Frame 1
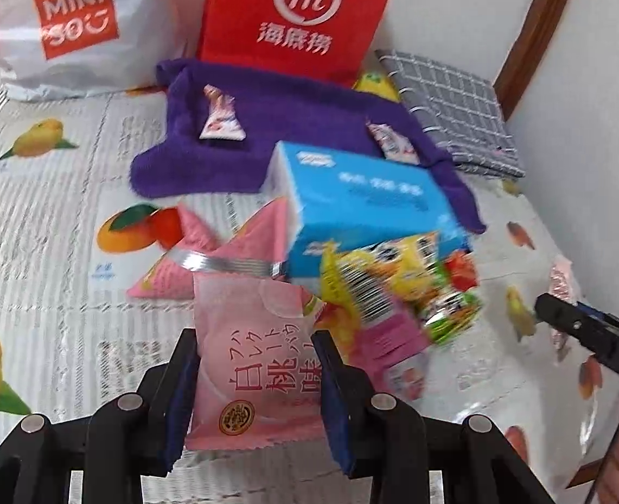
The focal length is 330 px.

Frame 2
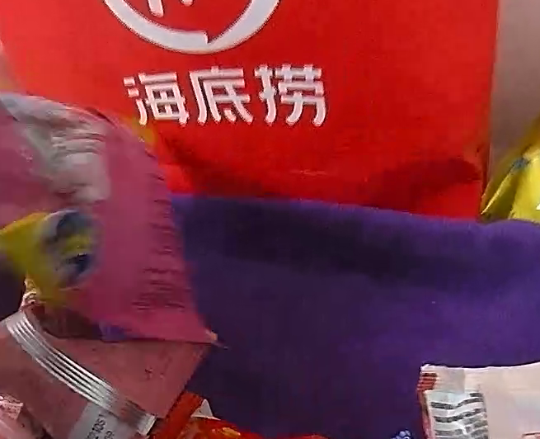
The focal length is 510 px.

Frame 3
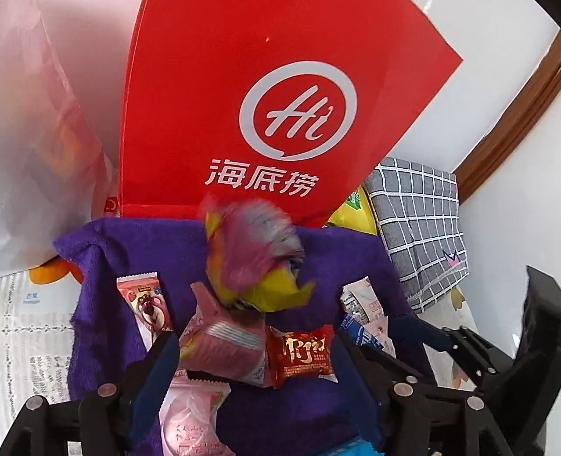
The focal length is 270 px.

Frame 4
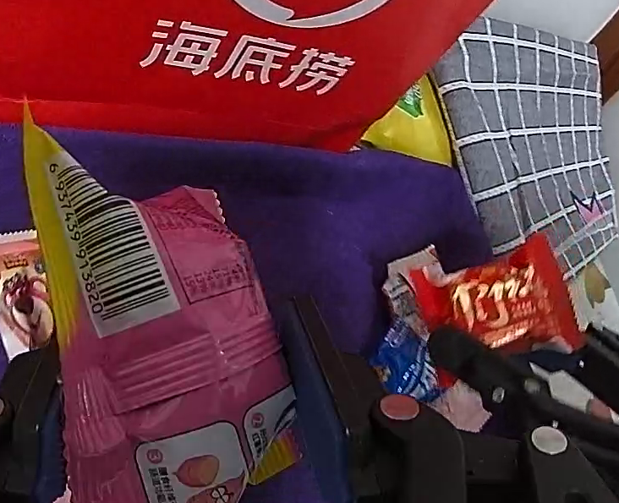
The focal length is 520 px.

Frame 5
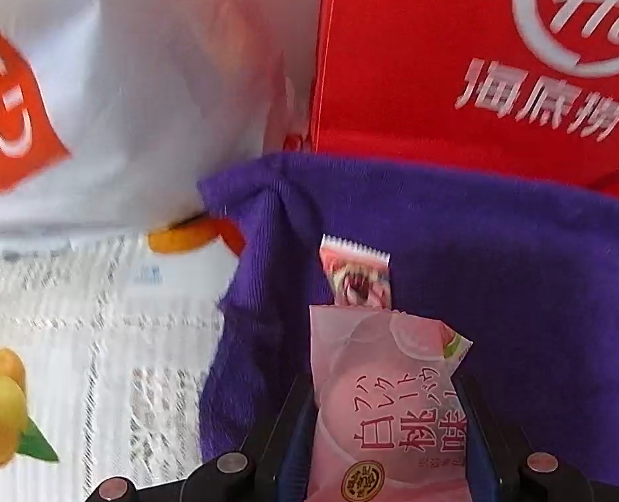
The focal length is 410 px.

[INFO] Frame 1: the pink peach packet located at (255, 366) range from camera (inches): 4.1
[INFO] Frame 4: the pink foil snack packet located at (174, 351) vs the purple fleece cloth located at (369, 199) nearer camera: pink foil snack packet
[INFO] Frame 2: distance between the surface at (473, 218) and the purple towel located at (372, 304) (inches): 2.4
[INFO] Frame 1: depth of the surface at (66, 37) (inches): 8.9
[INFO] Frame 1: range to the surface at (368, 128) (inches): 17.2
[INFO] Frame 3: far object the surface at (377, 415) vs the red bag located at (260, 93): red bag located at (260, 93)
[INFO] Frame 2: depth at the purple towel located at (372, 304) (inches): 8.6
